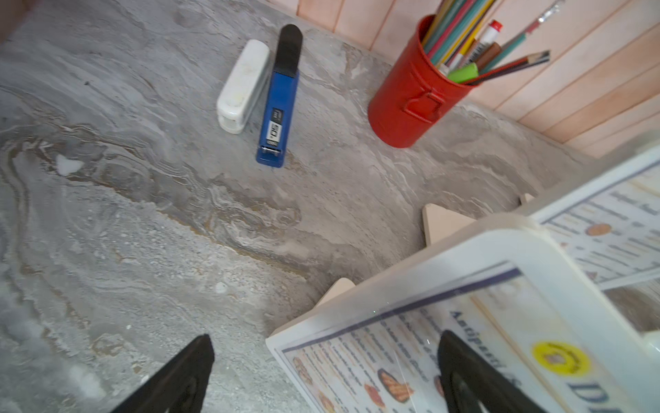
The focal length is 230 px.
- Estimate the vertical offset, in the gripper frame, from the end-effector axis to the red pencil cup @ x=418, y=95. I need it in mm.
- Shift 79 millimetres up.
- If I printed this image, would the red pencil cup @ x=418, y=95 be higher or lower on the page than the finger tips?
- In the image, the red pencil cup @ x=418, y=95 appears higher than the finger tips.
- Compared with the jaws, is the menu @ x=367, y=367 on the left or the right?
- The menu @ x=367, y=367? right.
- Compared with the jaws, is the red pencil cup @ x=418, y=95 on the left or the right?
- The red pencil cup @ x=418, y=95? right.
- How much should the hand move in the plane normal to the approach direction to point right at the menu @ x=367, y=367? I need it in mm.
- It's 26 millimetres right and 51 millimetres down in the gripper's frame.
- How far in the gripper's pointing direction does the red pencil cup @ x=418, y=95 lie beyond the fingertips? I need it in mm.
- Still 224 millimetres.
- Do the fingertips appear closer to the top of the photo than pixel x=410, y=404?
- Yes.
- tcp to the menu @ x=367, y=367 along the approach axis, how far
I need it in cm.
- It's 2.1 centimetres.
